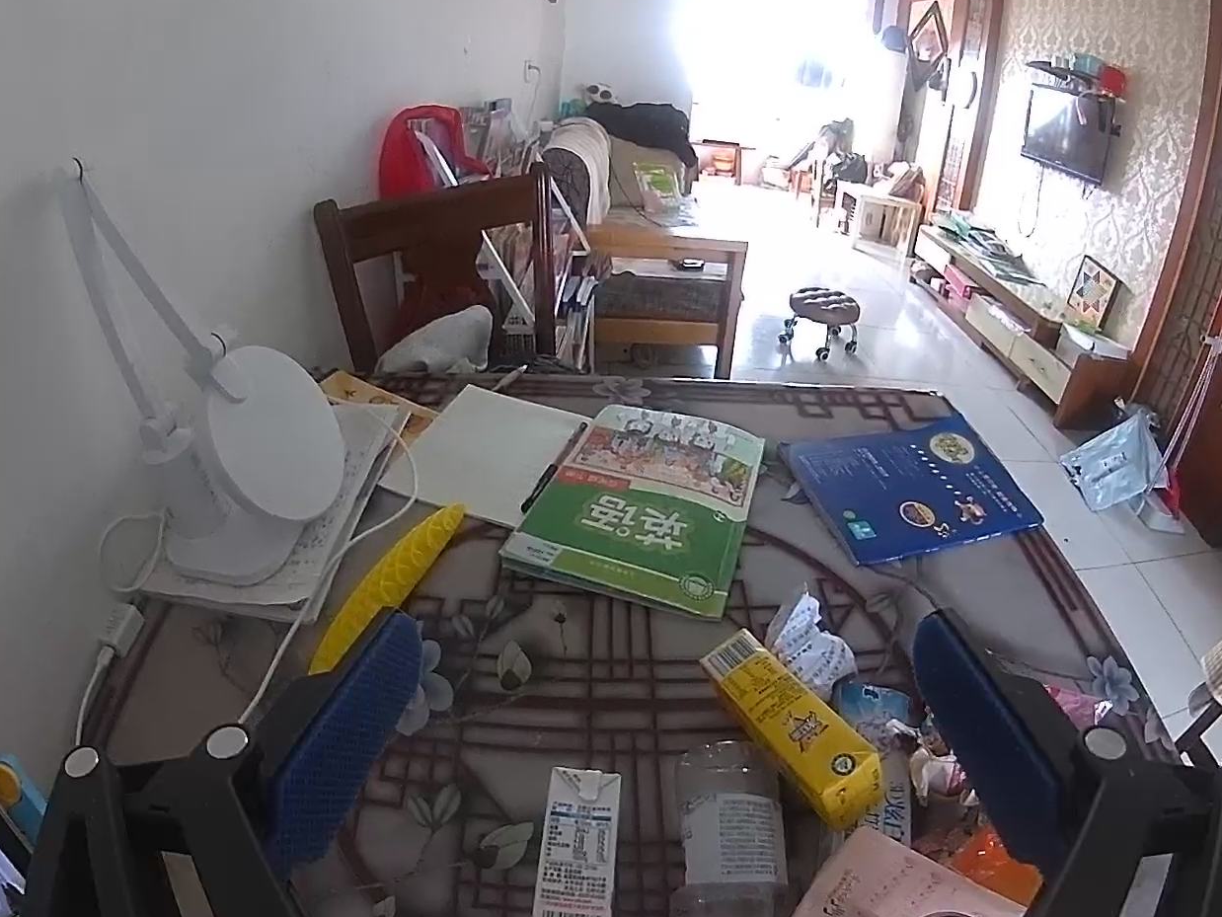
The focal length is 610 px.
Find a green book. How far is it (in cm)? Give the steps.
Pixel: (639, 518)
Opposite edges: (552, 476), (744, 529)
Apparent size = √((744 − 552)² + (529 − 476)²) = 199 px
Actual size ≈ 18.3 cm
Distance = focal length × actual size ÷ apparent size = 610 × 18.3 ÷ 199 = 56.1 cm
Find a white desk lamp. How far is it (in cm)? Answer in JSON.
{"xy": [244, 462], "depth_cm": 38.7}
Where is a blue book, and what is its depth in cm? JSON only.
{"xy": [904, 487], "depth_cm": 59.8}
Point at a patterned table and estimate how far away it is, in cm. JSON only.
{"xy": [571, 651], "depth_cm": 41.8}
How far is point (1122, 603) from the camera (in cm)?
145.9
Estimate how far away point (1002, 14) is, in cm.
274.1
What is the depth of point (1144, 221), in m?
2.00
